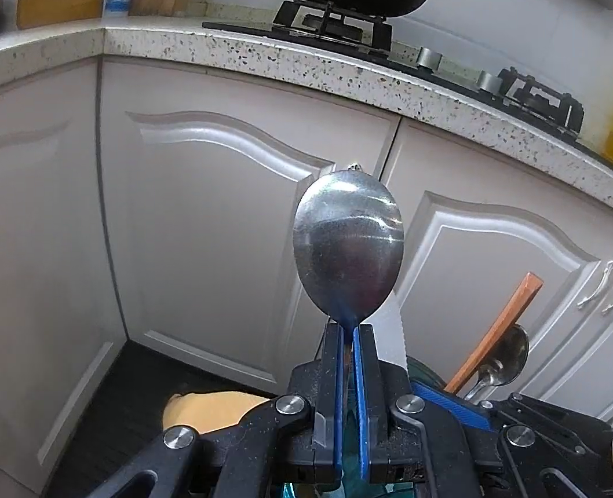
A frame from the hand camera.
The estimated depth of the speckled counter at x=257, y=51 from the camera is 36 centimeters.
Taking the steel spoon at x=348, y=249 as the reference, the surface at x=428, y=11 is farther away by 62 centimeters.
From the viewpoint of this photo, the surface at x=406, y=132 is 40 centimeters away.
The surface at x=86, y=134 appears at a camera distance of 47 centimeters.
